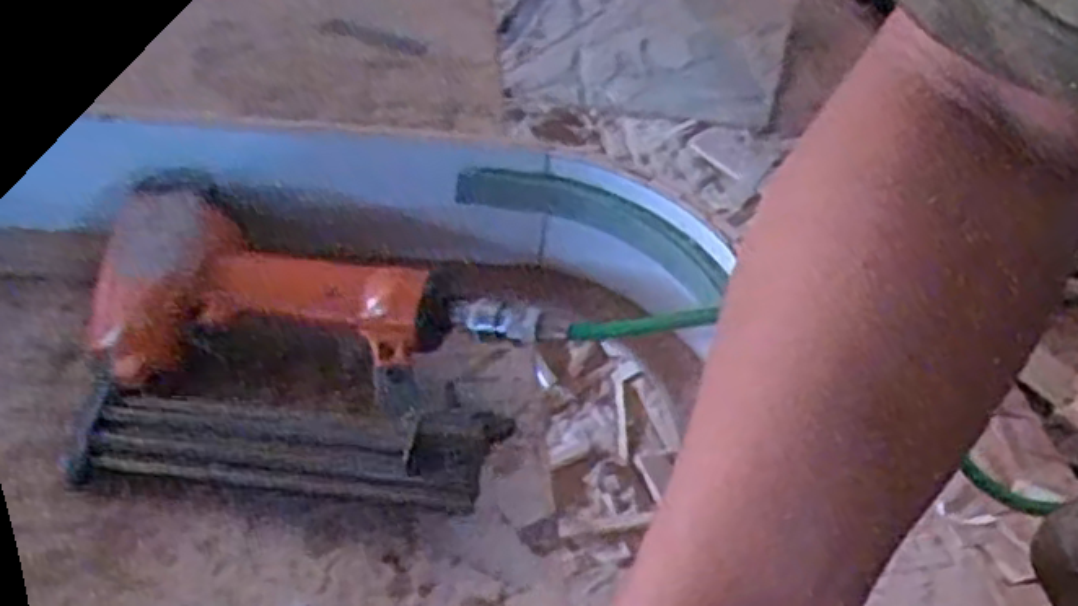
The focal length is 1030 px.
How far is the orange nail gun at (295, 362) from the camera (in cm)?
54.7
